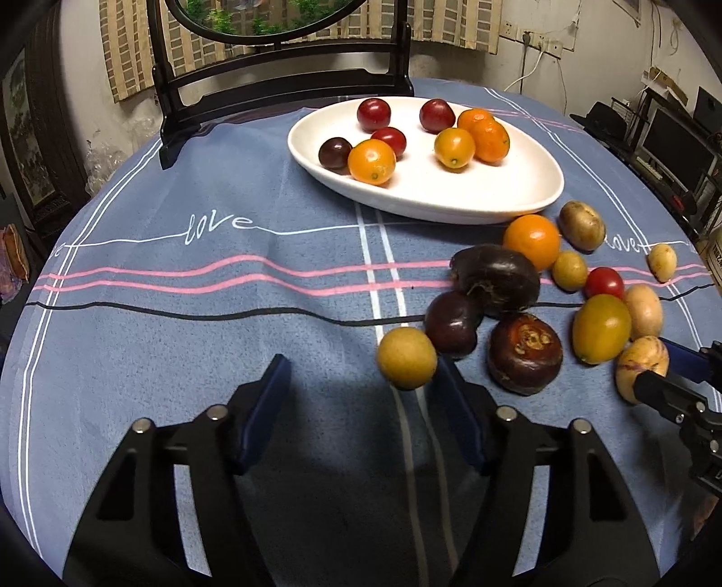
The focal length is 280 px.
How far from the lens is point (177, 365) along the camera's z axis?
0.393 feet

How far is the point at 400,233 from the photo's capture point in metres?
0.178

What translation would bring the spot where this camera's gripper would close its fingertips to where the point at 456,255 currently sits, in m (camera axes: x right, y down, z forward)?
(0.049, -0.050, 0.005)

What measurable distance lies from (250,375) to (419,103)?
13.72 inches

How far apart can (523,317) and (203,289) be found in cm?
17.9

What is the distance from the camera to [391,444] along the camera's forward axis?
10.2cm

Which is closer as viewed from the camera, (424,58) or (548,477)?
(548,477)

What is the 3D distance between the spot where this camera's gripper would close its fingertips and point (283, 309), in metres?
0.045

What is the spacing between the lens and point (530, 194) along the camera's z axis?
197mm

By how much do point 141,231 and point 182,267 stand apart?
88 millimetres

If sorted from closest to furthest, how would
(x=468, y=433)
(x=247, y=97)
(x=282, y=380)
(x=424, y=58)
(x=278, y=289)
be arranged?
(x=468, y=433) < (x=282, y=380) < (x=278, y=289) < (x=247, y=97) < (x=424, y=58)

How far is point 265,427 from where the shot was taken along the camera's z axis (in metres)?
0.081

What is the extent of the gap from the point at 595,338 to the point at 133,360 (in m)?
0.256

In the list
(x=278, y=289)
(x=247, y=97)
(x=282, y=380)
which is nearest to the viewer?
(x=282, y=380)

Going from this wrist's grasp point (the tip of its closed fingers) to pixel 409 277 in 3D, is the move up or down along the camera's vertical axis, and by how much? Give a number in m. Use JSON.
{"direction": "up", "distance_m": 0.040}

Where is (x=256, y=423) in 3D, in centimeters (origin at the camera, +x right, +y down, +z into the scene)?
(-3.3, 4.3, 7.5)

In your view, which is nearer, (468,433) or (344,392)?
(468,433)

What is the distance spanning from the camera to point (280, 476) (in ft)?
0.303

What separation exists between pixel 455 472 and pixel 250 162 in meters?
0.294

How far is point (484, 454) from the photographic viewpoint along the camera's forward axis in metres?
0.060

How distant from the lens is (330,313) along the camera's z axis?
0.469 ft

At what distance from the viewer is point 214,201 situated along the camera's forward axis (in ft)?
0.662

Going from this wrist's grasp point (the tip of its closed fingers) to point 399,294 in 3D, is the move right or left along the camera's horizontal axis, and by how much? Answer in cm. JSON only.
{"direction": "right", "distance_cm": 2.1}

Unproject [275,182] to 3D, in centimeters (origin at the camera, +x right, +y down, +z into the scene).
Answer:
(-7.4, -9.0, 22.0)

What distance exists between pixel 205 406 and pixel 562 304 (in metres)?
0.213

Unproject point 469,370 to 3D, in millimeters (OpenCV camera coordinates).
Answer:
(53, 41, 124)
